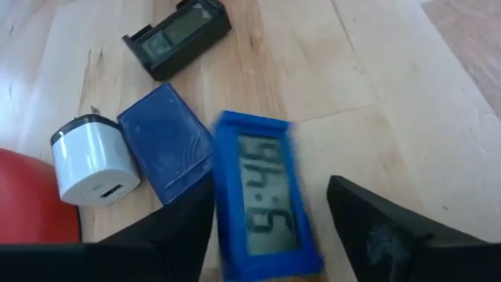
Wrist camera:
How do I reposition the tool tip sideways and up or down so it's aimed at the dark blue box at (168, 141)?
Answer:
2.0 in to the left, 0.6 in up
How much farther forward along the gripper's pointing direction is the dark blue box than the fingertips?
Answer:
approx. 0.7 in
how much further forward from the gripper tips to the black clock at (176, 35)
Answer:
approx. 2.8 in
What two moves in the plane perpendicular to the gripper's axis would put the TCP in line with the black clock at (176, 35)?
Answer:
2.2 in to the left, 2.5 in up
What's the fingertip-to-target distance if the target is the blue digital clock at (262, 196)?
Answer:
approx. 0.6 in
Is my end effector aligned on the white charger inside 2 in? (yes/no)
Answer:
no
